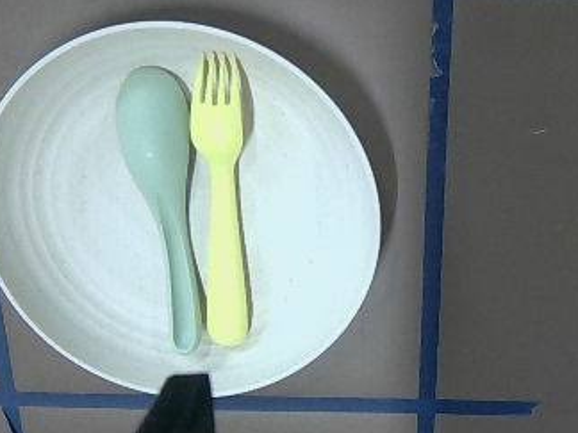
The camera sees the spot at [245, 328] at a depth of 0.458 m.
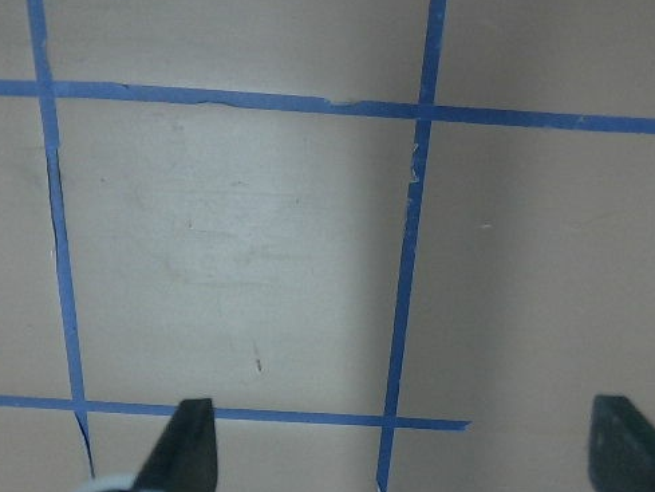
The camera sees the spot at [371, 63] at a depth of 0.389 m.
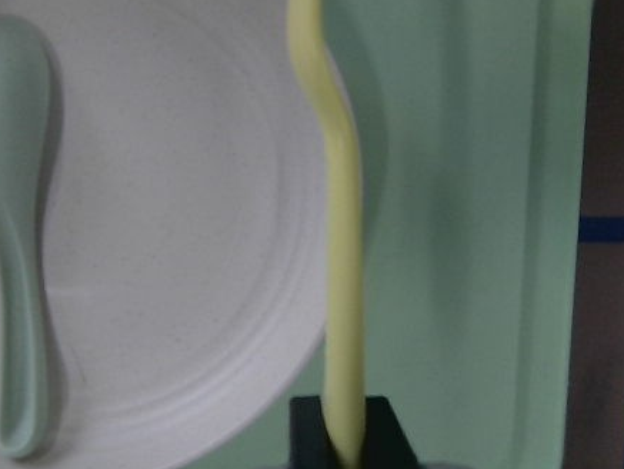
The camera sees the spot at [591, 129] at a depth of 0.255 m.
